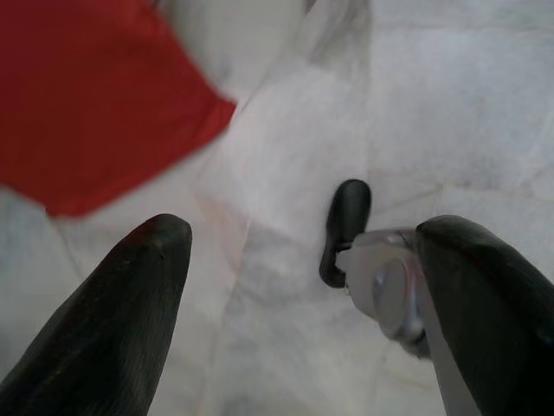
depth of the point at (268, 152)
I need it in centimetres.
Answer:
Depth: 61.8 centimetres.
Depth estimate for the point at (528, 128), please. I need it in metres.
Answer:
The depth is 0.601 metres.
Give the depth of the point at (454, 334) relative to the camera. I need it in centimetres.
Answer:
Roughly 8.0 centimetres from the viewpoint.
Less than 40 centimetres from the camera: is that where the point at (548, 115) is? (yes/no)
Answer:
no
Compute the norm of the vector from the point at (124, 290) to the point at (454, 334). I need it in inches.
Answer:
Close to 2.8 inches.
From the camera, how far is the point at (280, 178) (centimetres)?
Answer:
That's 62.1 centimetres.
